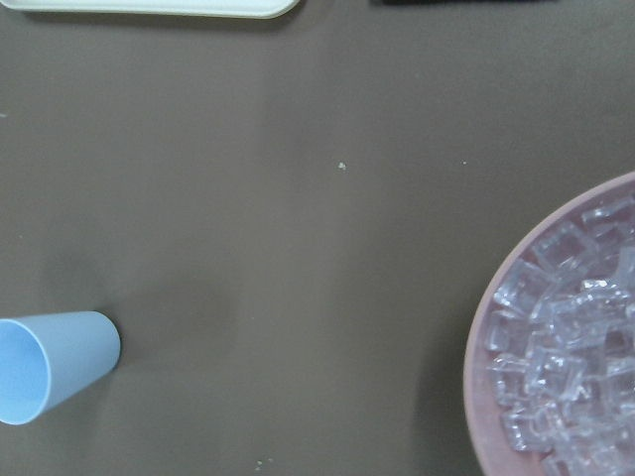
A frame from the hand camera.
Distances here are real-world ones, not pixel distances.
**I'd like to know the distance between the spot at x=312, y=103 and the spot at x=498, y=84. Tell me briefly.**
Around 12.8 cm.

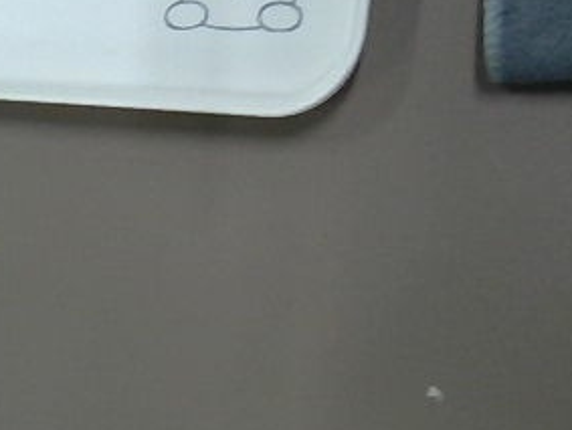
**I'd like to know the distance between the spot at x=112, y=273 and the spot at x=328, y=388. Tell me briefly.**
Around 10.6 cm.

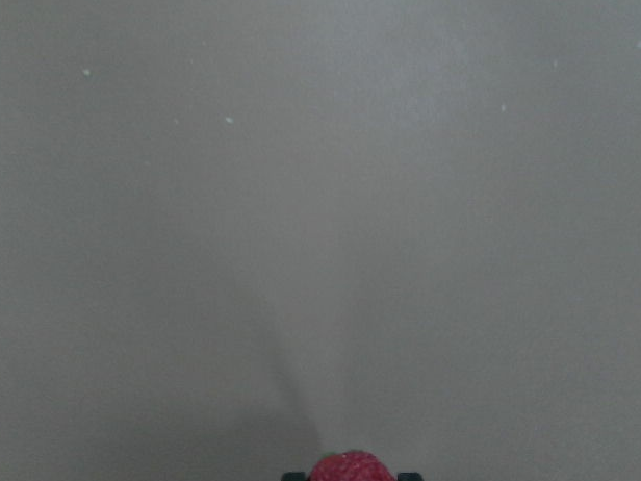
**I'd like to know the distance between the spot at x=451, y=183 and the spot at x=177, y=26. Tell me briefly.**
Around 15.0 cm.

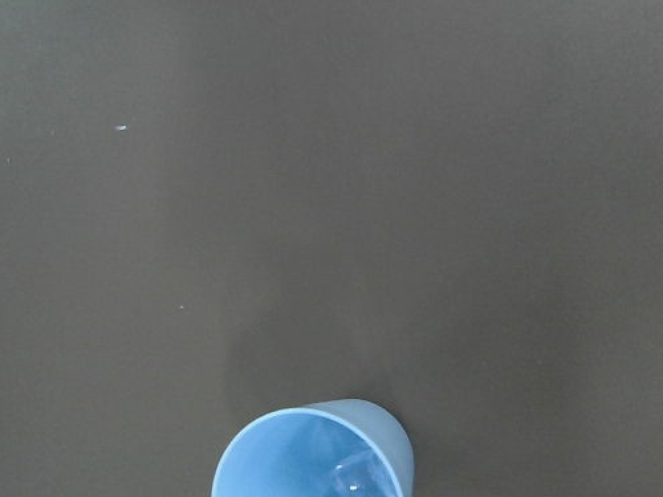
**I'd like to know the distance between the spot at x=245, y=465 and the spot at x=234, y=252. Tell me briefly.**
Around 12.2 cm.

